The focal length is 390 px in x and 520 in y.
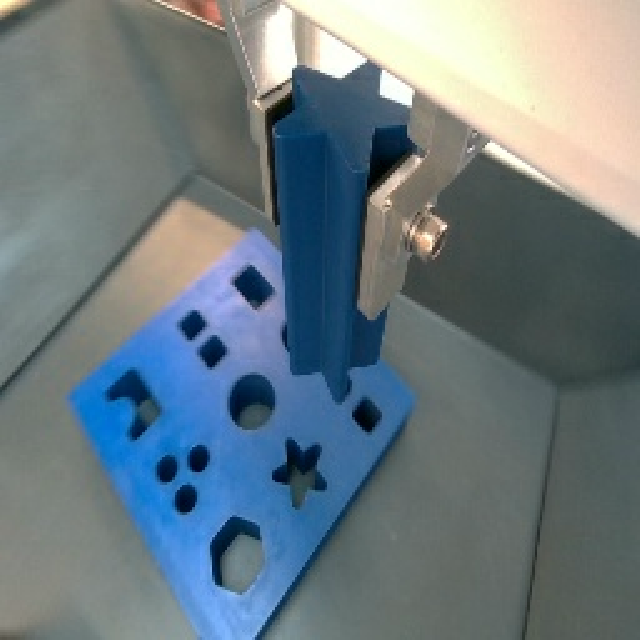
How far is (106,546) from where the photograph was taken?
34.6 centimetres

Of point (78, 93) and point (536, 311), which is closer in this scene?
point (536, 311)

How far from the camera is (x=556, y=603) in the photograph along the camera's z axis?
320mm

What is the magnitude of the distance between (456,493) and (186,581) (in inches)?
9.89

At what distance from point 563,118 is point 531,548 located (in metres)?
0.389

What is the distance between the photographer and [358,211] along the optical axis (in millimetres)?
111

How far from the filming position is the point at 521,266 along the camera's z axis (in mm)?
387

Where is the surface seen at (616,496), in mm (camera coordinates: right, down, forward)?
(257, 112, 327)

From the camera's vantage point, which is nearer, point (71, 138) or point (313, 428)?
point (313, 428)

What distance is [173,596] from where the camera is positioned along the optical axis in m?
0.331

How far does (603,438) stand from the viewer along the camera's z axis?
35.9 centimetres

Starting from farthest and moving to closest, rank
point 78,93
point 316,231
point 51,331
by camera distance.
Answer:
point 78,93 → point 51,331 → point 316,231

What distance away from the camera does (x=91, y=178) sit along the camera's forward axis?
46.8 centimetres

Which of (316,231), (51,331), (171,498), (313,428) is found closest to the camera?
(316,231)

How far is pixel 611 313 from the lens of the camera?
36.3cm

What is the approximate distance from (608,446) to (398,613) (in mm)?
222

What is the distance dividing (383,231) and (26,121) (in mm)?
491

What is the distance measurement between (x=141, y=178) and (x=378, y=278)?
0.476m

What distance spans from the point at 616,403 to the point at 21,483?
568mm

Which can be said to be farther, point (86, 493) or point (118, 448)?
point (86, 493)

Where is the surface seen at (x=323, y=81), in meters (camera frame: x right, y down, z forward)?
(0.004, -0.063, 0.136)

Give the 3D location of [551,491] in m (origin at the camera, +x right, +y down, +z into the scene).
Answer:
(0.230, 0.124, 0.372)

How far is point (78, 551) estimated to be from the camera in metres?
0.343
